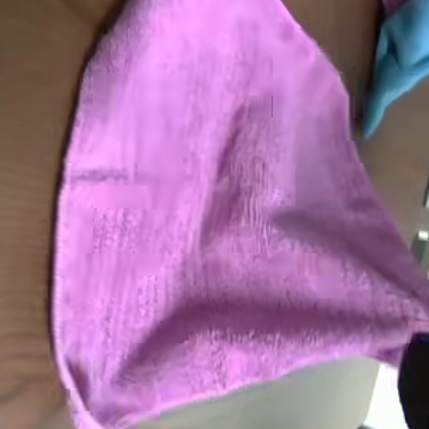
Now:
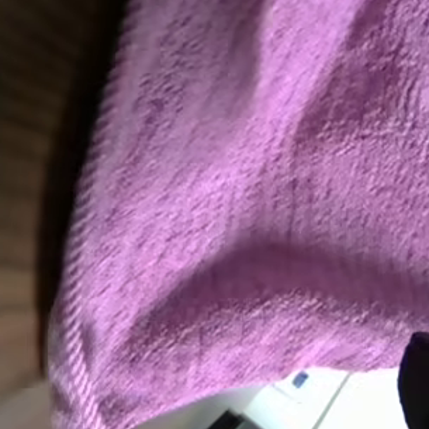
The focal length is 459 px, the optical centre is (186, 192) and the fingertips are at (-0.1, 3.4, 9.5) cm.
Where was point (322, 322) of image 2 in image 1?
[225, 343]
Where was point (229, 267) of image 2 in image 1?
[171, 321]
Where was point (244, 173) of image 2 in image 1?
[170, 267]
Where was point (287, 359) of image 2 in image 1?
[219, 372]
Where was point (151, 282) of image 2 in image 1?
[123, 337]
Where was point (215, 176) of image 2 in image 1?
[148, 274]
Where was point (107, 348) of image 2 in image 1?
[104, 377]
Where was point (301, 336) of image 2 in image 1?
[218, 355]
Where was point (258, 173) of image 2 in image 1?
[180, 265]
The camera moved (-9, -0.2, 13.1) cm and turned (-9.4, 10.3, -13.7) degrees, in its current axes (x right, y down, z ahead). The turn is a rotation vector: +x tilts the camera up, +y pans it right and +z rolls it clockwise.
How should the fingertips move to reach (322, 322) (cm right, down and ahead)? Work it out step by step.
In image 1: (225, 343)
Lens distortion: small
Without the rotation = (225, 343) rotated by (9.4, -10.3, 13.7) degrees = (116, 259)
Shift in x = 116 - 322 = -206 px
Pixels from centre = 116 - 186 = -70 px
Depth = (focal length * move right - pixels from centre * move ahead) / shift = (459 * (-9) - (-70) * 13.1) / (-206) = (-4131 - (-917)) / (-206) = -3214 / (-206) = 15.6 cm
Right of the camera = (x - centre x) * depth / focal length = (322 - 186) * 15.6 / 459 = 4.6 cm
Down from the camera = (y - centre y) * depth / focal length = (322 - 192) * 15.6 / 459 = 4.4 cm
Offset = (right, down, depth) - fingertips = (4.6, 4.4, 15.6) - (-0.1, 3.4, 9.5) = (4.7, 1.0, 6.1) cm
Would the fingertips close on that exact spot? no
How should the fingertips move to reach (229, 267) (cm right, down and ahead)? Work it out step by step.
In image 1: (171, 321)
Lens distortion: small
Without the rotation = (171, 321) rotated by (9.4, -10.3, 13.7) degrees = (68, 229)
Shift in x = 68 - 229 = -161 px
Pixels from centre = 68 - 186 = -118 px
Depth = (focal length * move right - pixels from centre * move ahead) / shift = (459 * (-9) - (-118) * 13.1) / (-161) = (-4131 - (-1545.8)) / (-161) = -2585.2 / (-161) = 16.1 cm
Right of the camera = (x - centre x) * depth / focal length = (229 - 186) * 16.1 / 459 = 1.5 cm
Down from the camera = (y - centre y) * depth / focal length = (267 - 192) * 16.1 / 459 = 2.6 cm
Offset = (right, down, depth) - fingertips = (1.5, 2.6, 16.1) - (-0.1, 3.4, 9.5) = (1.6, -0.8, 6.6) cm
Would the fingertips close on that exact spot? no
